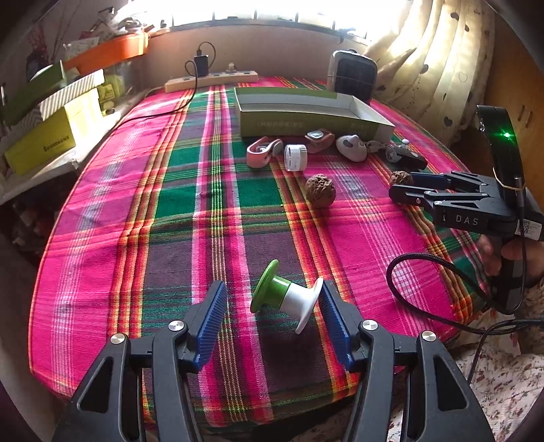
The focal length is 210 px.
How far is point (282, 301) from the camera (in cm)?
10.6
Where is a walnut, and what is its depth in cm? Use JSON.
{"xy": [320, 189], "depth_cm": 16.4}
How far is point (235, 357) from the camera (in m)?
0.10
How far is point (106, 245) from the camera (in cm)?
13.9
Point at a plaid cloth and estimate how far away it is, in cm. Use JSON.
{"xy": [167, 212], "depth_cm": 16.6}
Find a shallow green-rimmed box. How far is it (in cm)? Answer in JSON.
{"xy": [267, 111], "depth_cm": 22.4}
